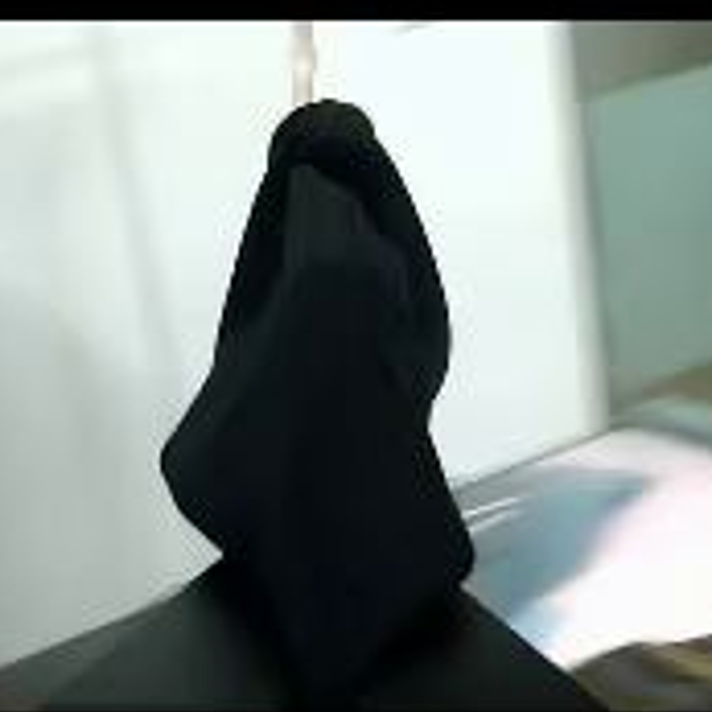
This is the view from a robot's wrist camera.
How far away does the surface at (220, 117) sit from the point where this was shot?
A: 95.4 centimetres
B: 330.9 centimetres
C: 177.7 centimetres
A: 95.4 centimetres
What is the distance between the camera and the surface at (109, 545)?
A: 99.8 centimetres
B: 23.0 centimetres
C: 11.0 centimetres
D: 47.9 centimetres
A: 99.8 centimetres
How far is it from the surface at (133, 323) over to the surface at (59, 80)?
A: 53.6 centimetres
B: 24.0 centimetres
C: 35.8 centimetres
B: 24.0 centimetres
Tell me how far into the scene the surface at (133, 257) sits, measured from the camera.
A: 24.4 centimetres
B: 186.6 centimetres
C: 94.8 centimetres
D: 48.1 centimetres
C: 94.8 centimetres
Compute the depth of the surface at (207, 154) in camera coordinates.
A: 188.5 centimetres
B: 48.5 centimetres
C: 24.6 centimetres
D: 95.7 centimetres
D: 95.7 centimetres
